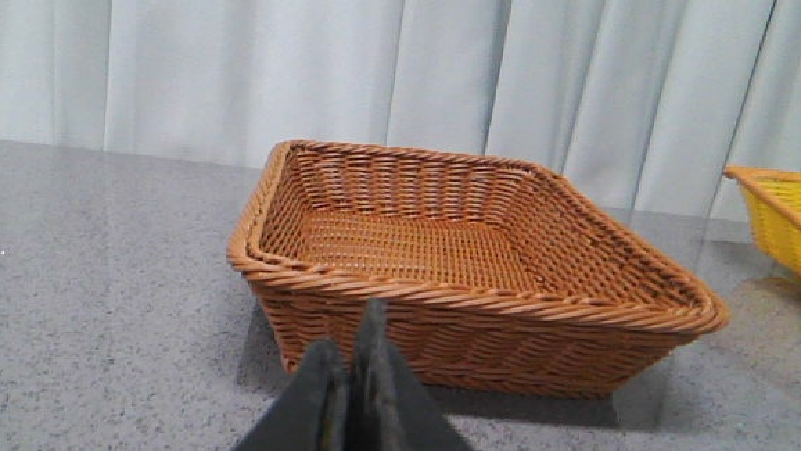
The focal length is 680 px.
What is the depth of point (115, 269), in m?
0.45
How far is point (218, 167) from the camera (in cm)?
77.7
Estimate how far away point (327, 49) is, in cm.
74.7
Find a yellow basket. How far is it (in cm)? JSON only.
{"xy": [780, 221], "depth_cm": 57.0}
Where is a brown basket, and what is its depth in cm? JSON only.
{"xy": [448, 260], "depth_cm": 51.5}
